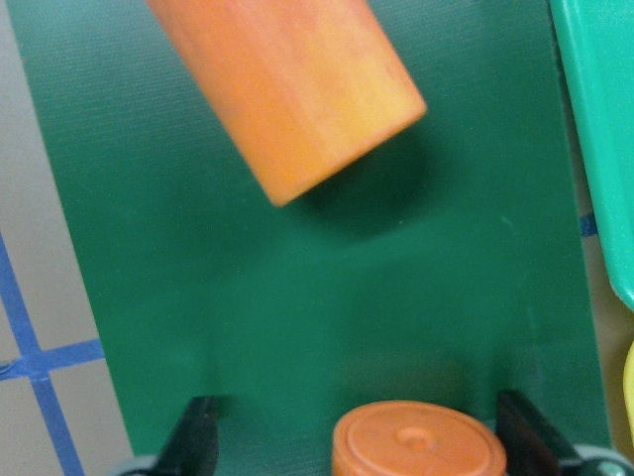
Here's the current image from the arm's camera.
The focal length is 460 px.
The lateral shift required before the jaws line up with the upright orange cylinder near (416,445) is 0.014 m right.
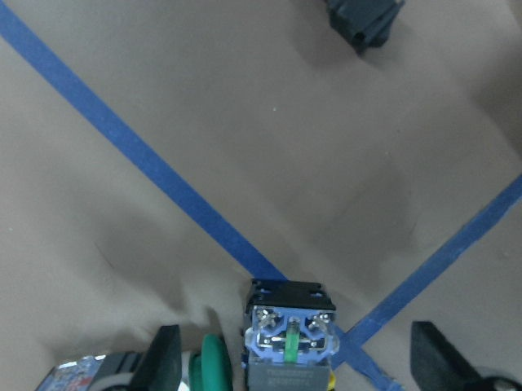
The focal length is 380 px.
The lateral shift required before the jaws line up with the green cap near (214,369) is 0.032 m left.
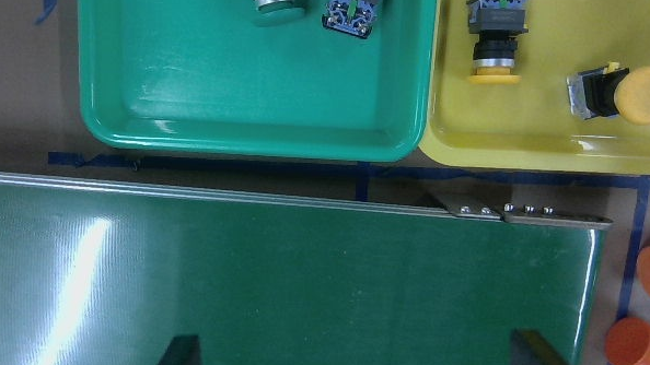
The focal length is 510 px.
The lateral shift required before the jaws line up with the yellow buttons near (496,20) is 0.117 m right.
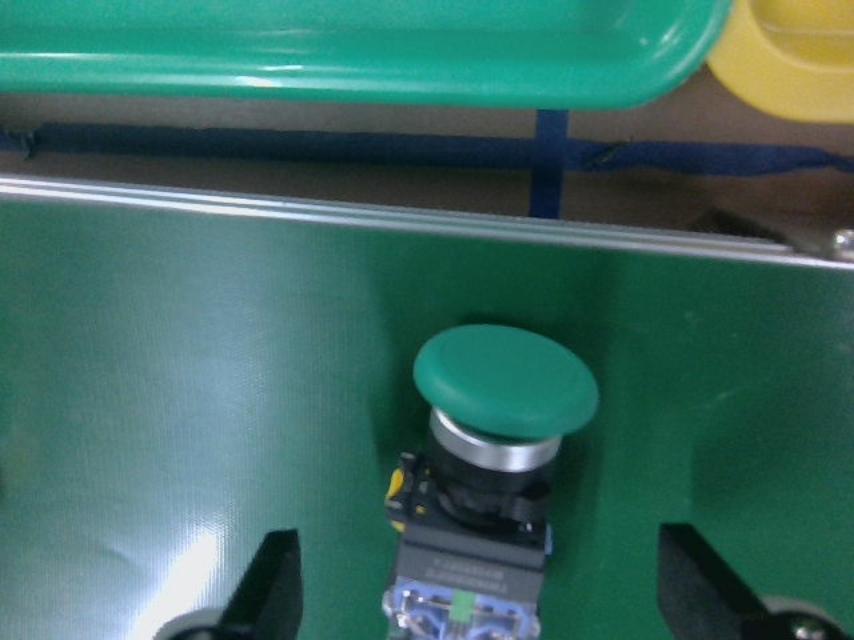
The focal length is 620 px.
The lateral shift required before the jaws line up with the green tray near (334,60) is 0.038 m left.
